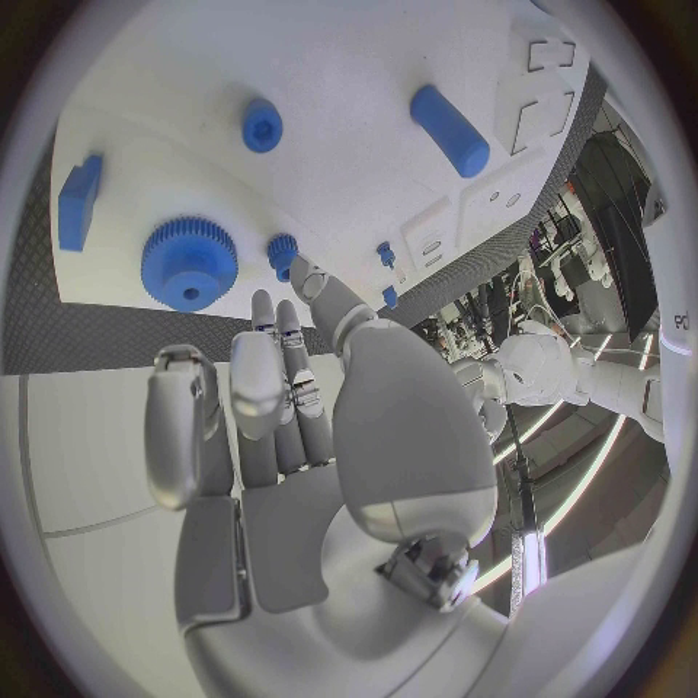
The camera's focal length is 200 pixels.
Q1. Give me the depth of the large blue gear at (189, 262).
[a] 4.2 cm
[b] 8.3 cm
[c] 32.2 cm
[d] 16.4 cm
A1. b

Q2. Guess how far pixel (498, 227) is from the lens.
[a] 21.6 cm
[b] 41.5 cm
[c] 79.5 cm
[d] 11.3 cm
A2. a

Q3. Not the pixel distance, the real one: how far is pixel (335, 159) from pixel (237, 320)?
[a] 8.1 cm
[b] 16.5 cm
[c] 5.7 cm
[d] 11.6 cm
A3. b

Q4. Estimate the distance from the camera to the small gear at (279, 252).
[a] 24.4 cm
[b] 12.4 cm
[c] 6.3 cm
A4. b

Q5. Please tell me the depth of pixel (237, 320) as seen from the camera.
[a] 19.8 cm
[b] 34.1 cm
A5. a

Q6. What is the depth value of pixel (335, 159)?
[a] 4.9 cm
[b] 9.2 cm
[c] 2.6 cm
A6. b

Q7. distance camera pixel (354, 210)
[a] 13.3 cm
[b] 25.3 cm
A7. a

